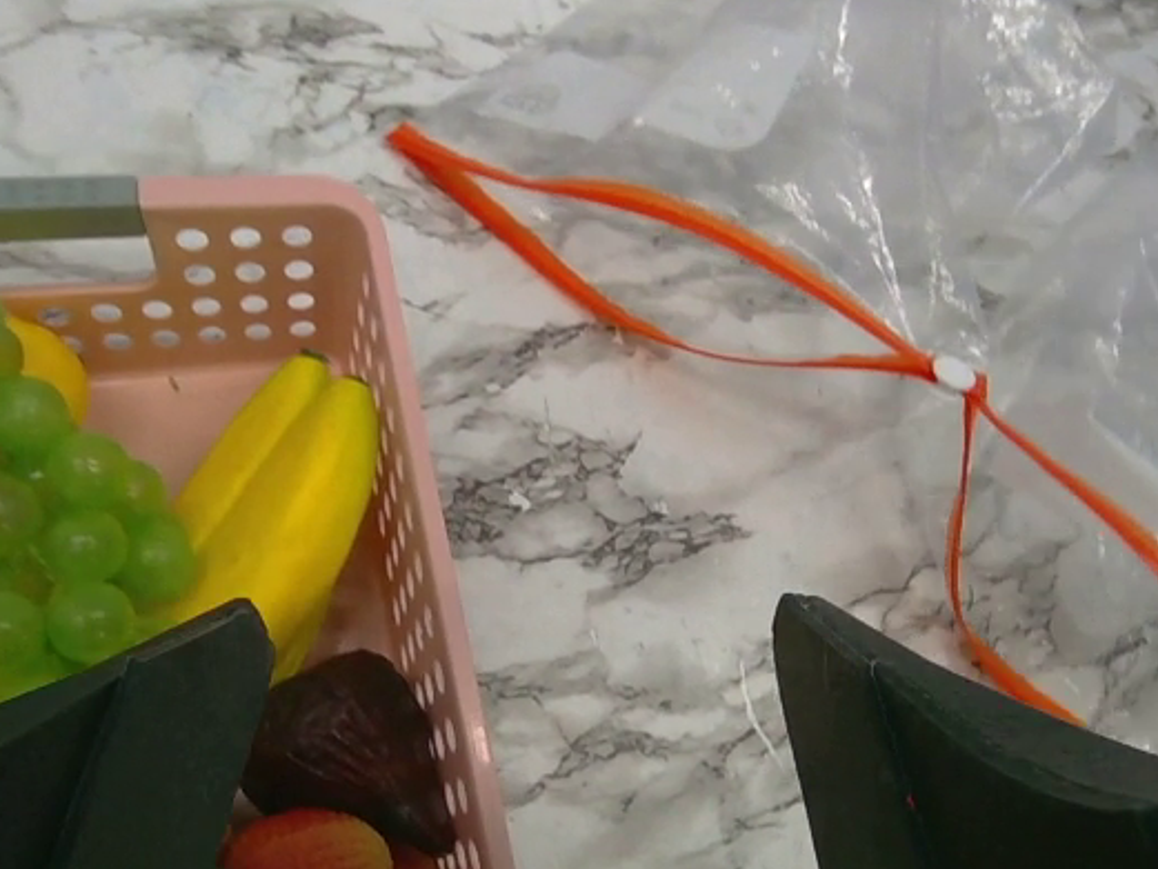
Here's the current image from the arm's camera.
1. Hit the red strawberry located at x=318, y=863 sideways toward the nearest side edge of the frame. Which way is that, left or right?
Left.
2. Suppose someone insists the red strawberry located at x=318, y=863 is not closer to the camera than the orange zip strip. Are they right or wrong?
Wrong.
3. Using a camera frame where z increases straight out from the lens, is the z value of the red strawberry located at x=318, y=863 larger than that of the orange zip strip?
No.
